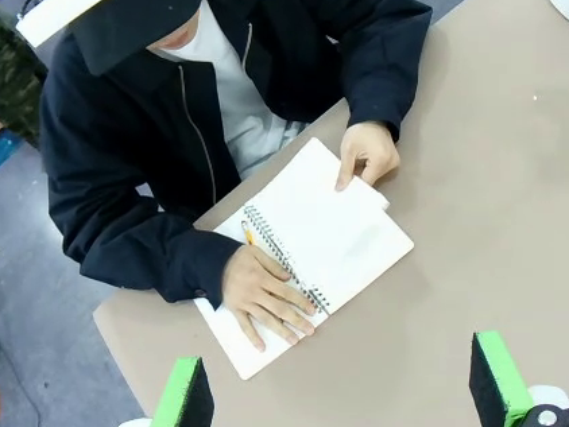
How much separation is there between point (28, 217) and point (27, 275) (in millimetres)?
292

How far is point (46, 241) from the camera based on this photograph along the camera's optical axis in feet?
6.513

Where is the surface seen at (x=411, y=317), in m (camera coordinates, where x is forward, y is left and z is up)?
(0.582, -0.157, -0.129)

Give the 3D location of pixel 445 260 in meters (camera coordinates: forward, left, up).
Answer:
(0.594, -0.204, -0.060)

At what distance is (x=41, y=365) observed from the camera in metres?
1.759

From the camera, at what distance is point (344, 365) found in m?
0.585

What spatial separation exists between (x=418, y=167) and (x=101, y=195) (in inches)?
17.84

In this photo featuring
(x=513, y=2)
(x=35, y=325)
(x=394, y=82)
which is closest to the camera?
(x=394, y=82)

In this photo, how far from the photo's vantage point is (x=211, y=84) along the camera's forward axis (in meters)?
0.721

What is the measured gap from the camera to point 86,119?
2.105 feet

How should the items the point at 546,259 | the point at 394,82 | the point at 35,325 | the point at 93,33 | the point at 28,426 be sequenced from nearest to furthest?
the point at 93,33
the point at 546,259
the point at 394,82
the point at 28,426
the point at 35,325

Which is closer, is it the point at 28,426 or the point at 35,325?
the point at 28,426

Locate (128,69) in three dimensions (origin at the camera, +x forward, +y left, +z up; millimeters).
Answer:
(640, 218, 201)

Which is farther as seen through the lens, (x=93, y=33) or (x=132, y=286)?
(x=132, y=286)

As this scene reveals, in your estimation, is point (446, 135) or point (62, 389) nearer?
point (446, 135)

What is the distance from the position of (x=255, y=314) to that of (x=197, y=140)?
313 millimetres

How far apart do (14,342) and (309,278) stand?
1768mm

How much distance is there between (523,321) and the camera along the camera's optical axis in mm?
537

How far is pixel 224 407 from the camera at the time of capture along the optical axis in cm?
60.7

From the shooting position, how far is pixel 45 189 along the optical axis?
2109 millimetres

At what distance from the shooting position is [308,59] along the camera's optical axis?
0.770 m

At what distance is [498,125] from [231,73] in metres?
0.415

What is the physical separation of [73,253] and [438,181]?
21.11 inches
